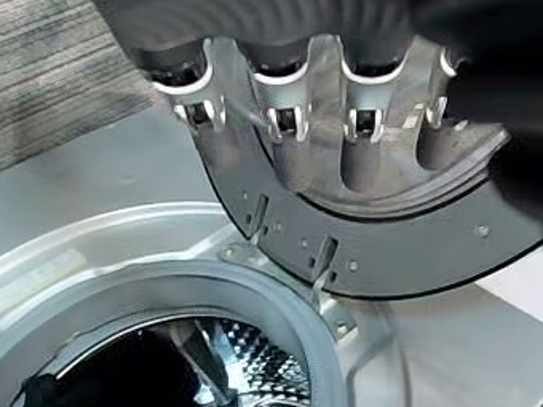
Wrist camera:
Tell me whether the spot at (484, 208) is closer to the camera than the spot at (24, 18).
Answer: Yes.
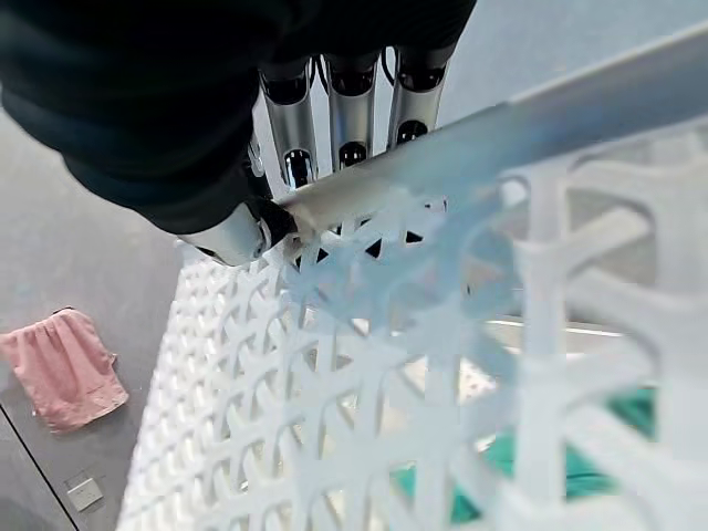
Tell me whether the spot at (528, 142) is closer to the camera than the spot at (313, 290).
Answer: Yes.
